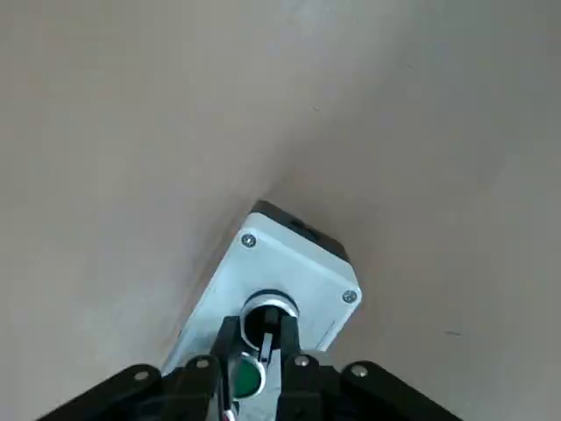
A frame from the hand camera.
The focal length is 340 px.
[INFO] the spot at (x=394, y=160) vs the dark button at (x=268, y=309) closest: dark button at (x=268, y=309)
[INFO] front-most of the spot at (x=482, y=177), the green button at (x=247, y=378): green button at (x=247, y=378)
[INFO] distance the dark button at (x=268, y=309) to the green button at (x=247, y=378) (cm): 4
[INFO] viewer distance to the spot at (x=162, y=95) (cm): 21
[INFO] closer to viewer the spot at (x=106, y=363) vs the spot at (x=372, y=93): spot at (x=372, y=93)
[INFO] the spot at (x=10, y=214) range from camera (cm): 24
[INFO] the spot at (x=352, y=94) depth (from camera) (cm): 21
